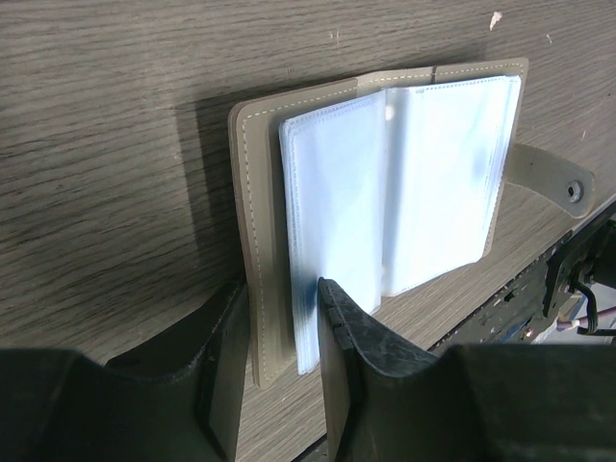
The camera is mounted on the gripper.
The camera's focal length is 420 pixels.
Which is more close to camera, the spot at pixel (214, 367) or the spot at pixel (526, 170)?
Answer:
the spot at pixel (214, 367)
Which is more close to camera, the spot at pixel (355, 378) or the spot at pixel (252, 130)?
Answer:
the spot at pixel (355, 378)
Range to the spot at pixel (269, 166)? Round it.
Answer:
13 cm
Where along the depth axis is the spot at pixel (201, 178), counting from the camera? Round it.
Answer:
13 cm
